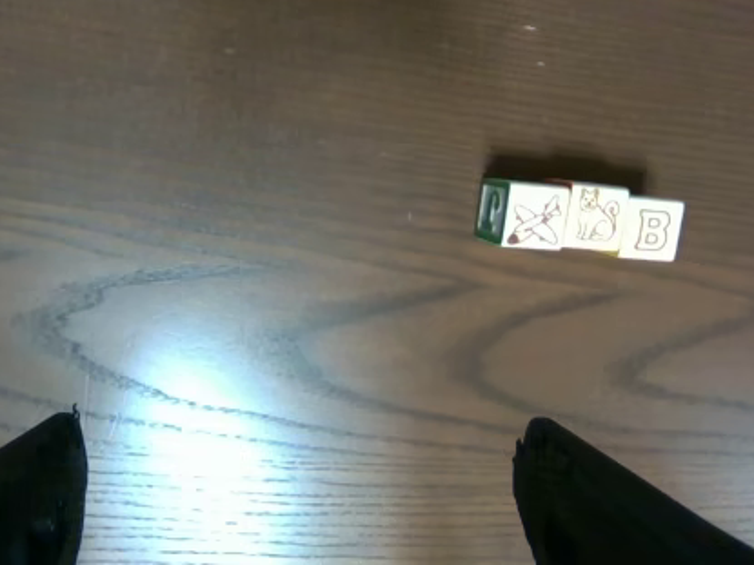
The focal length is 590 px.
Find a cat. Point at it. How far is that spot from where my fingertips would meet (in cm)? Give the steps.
Where the fingertips would meet: at (295, 448), depth ≈ 9.5 cm
Cat: at (598, 213), depth ≈ 27.2 cm
Forward = object depth − fingertip depth = 27.2 − 9.5 = 17.7 cm
Right of the fingertips ≈ 13.8 cm
Down from the fingertips ≈ -4.6 cm
Straight-line distance = √(forward² + right² + down²) = √(17.7² + 13.8² + (-4.6)²) = 22.9 cm
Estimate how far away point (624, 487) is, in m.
0.069
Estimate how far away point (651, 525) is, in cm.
6.2
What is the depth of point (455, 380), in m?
0.309
